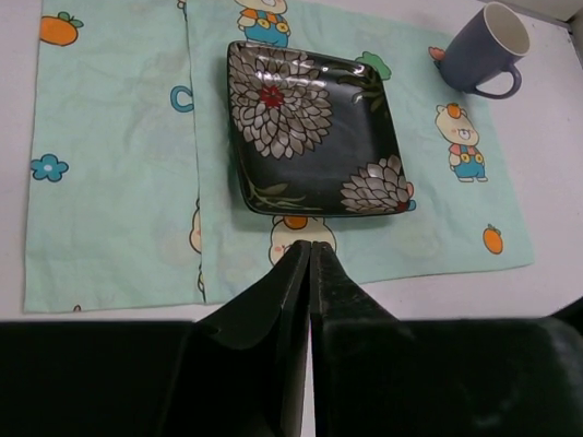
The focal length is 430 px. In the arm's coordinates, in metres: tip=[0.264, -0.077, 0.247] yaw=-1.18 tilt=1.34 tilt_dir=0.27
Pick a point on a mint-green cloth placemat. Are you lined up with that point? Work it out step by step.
Mint-green cloth placemat: pixel (120, 207)
Spot straight below the gripper: (192, 331)
Error right in the picture ≈ -0.070 m
Error up in the picture ≈ 0.095 m
Picture right, in the arm's axes = (cos(yaw), sin(yaw)) = (cos(-1.18), sin(-1.18)) = (0.381, -0.925)
Picture up, in the arm's axes = (-sin(yaw), cos(yaw)) = (0.925, 0.381)
Move = error right * picture right + error up * picture up = -0.070 * (0.381, -0.925) + 0.095 * (0.925, 0.381) = (0.061, 0.101) m
New position = tip + move = (0.264, -0.077) + (0.061, 0.101) = (0.325, 0.024) m
Length of the move = sqrt(0.061^2 + 0.101^2) = 0.118 m
Lined up (within 0.02 m)? 0.118 >= 0.02, so no
